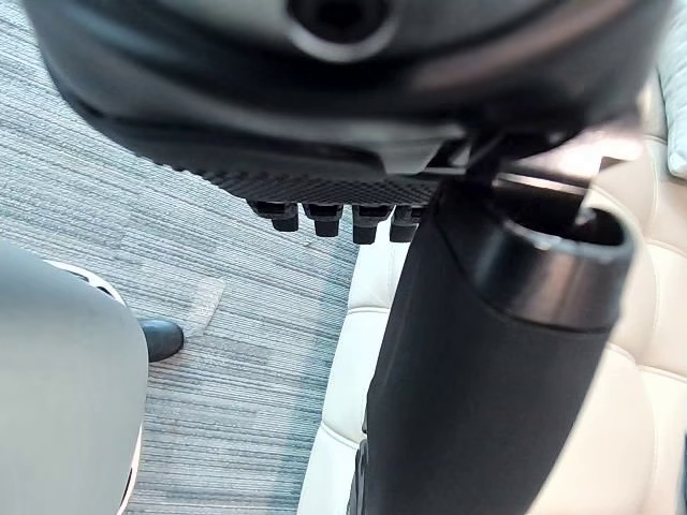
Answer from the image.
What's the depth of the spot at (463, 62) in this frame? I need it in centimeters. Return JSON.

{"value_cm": 3.8}

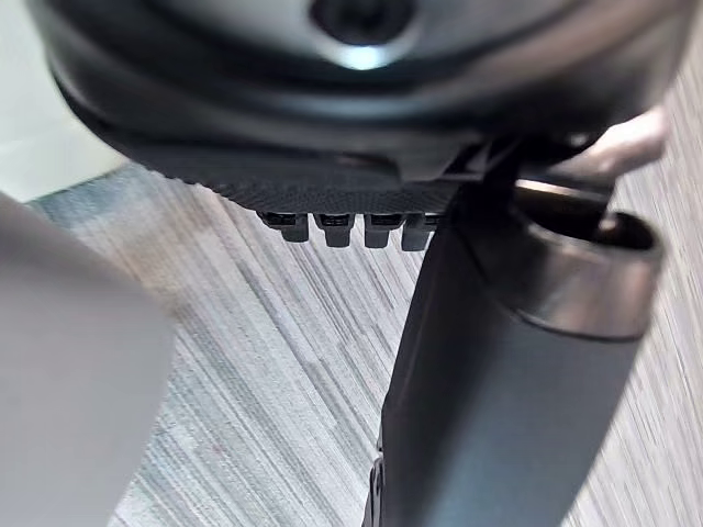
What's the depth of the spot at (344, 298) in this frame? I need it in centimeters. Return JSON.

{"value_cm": 67.2}

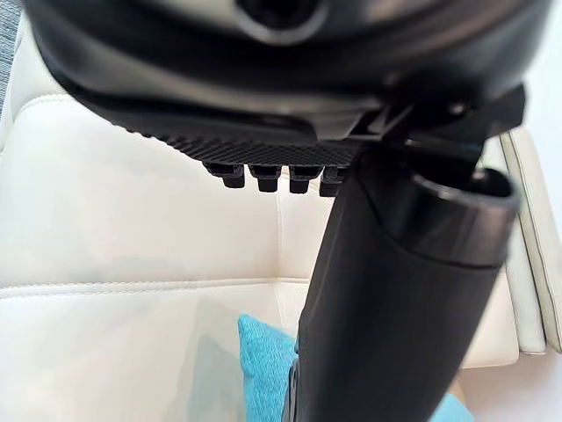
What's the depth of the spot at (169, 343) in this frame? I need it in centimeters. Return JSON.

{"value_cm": 26.5}

